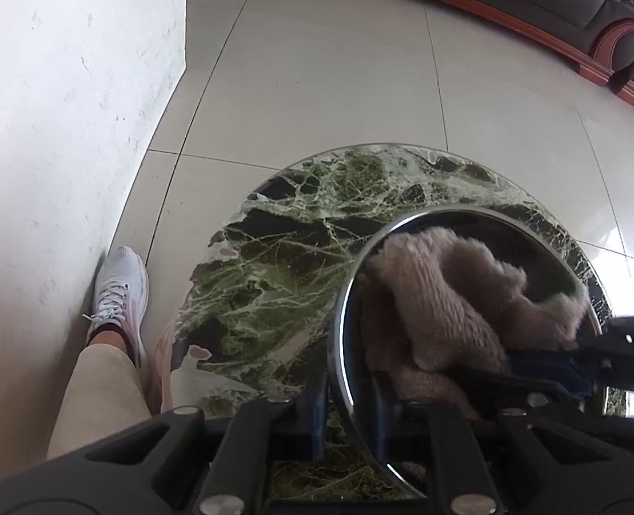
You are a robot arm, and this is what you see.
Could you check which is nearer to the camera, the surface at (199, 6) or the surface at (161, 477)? the surface at (161, 477)
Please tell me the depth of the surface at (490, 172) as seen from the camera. 0.28 meters
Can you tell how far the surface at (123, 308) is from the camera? 0.60 meters
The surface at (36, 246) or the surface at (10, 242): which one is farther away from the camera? the surface at (36, 246)
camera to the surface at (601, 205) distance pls 1.08 meters
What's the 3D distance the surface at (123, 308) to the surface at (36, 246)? 0.20 meters
